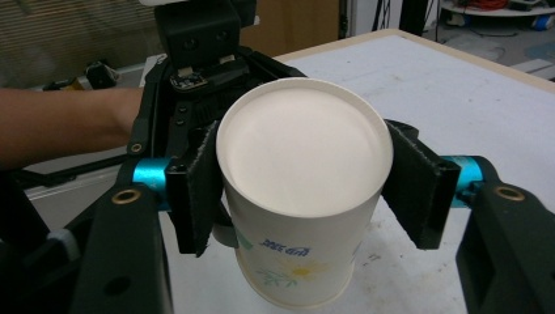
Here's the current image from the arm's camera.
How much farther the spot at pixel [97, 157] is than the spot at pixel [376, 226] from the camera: 48.8 in.
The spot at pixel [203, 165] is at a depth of 3.2 in.
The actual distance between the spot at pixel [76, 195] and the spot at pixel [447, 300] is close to 60.2 in.
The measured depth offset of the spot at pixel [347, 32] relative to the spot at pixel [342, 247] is 75.0 in.
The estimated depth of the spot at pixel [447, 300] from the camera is 7.6 in.
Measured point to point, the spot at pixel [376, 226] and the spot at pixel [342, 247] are 6.6 in apart.
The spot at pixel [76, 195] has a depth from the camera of 51.4 in.
